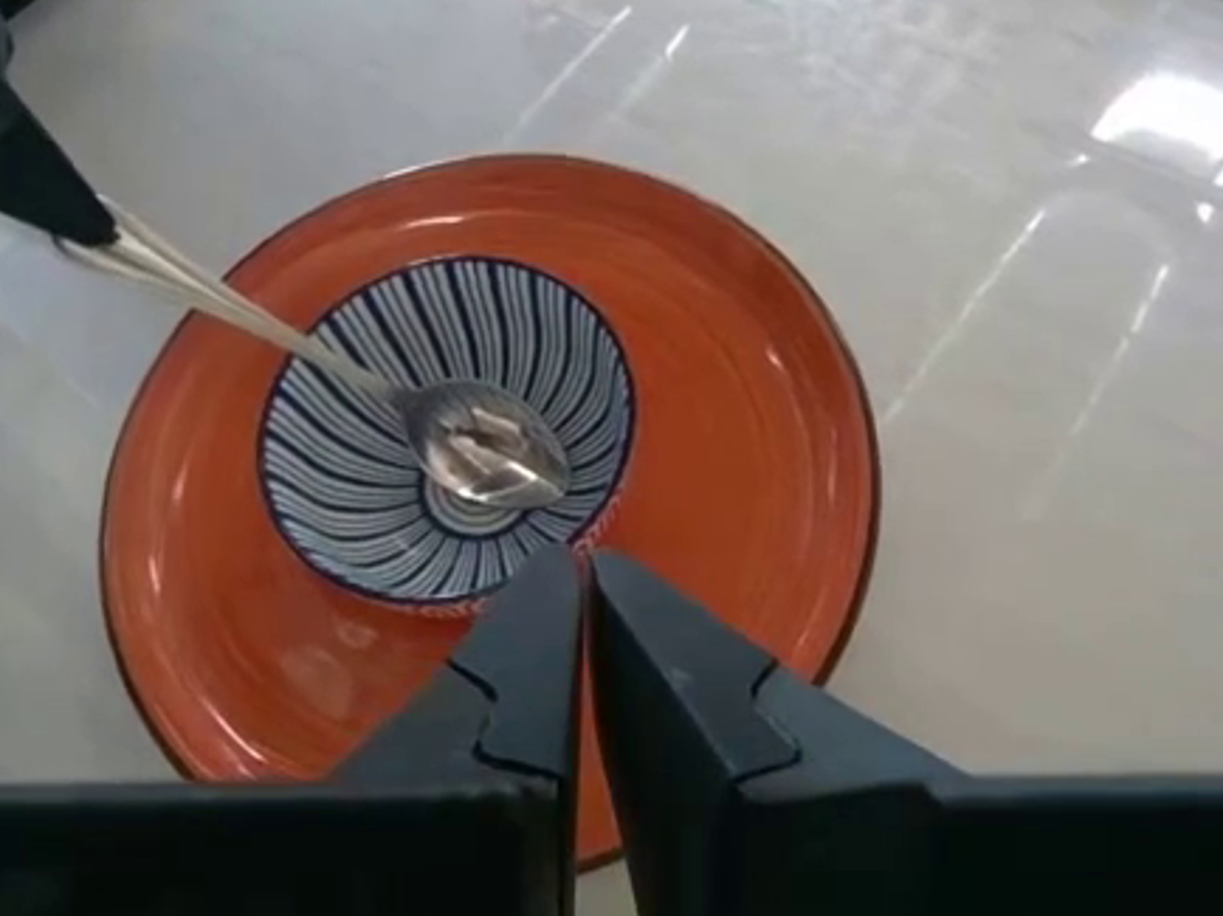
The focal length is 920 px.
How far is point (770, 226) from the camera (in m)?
0.379
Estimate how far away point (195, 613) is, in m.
0.321
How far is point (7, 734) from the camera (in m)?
0.340
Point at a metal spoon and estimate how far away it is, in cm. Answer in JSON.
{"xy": [486, 446], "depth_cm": 32.5}
